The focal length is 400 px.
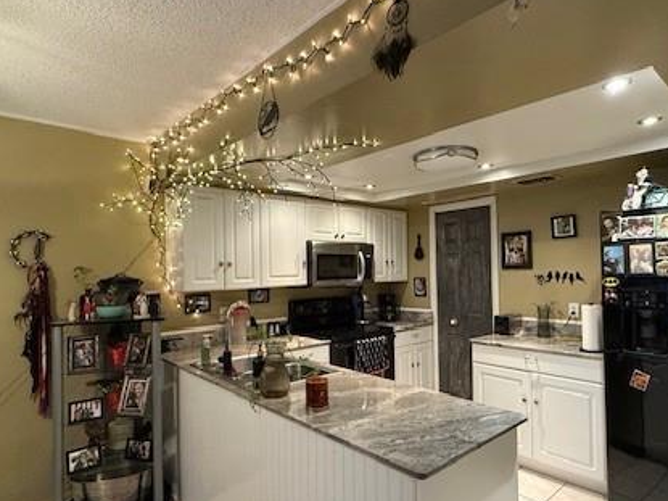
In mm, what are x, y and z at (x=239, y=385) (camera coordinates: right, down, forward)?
(-453, 657, 1946)

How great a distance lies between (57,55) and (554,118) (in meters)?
2.46

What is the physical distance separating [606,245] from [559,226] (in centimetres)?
105

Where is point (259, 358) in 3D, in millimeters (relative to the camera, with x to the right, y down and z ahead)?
(-364, 543, 2014)

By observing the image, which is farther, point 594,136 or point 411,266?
point 411,266

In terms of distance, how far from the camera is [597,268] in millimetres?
3170

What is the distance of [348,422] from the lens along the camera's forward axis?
1.45 meters

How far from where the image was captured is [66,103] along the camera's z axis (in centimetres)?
242

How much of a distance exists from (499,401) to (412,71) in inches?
104

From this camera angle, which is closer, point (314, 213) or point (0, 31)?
point (0, 31)

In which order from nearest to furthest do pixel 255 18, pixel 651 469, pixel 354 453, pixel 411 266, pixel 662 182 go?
1. pixel 354 453
2. pixel 255 18
3. pixel 651 469
4. pixel 662 182
5. pixel 411 266

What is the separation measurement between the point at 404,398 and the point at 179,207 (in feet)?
7.10

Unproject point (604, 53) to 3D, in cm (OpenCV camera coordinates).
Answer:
(91, -66, 136)

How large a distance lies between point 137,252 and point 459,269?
303 centimetres

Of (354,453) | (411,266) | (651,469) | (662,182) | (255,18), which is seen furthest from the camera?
(411,266)

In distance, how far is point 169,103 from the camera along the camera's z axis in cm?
238

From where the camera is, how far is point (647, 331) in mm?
2237

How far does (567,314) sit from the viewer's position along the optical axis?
10.9ft

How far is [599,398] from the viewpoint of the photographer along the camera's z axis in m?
2.56

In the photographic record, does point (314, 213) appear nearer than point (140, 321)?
No

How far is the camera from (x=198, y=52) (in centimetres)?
183

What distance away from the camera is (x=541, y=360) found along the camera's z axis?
9.40ft

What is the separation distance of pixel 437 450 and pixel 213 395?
1.39 meters
